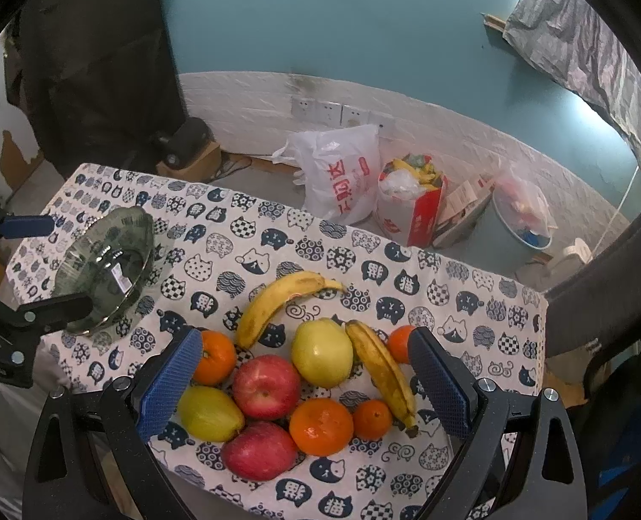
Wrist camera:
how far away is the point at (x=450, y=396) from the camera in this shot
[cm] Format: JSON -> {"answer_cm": 7.3}
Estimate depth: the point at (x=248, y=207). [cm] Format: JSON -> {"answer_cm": 39.8}
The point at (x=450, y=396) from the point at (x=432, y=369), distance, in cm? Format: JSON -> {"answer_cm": 1.6}
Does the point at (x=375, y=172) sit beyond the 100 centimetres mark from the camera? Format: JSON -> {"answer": false}
